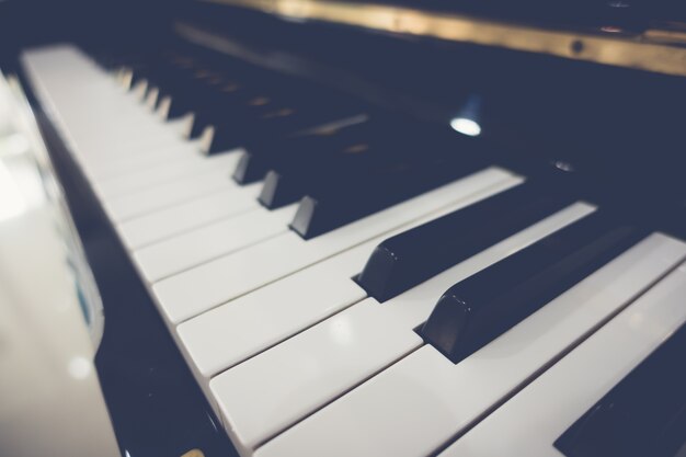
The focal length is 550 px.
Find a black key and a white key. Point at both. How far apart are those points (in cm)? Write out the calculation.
Black key: at (524, 284), depth ≈ 16.7 cm
White key: at (345, 349), depth ≈ 16.0 cm
Offset in the image plane ≈ 5.8 cm
Depth offset = 16.7 - 16.0 = 0.7 cm
Distance = sqrt(offset in the image plane^2 + depth offset^2) = sqrt(5.8^2 + 0.7^2) = 5.8 cm
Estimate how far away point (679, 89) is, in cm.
17.5
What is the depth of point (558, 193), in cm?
21.5
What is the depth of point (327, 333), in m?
0.166
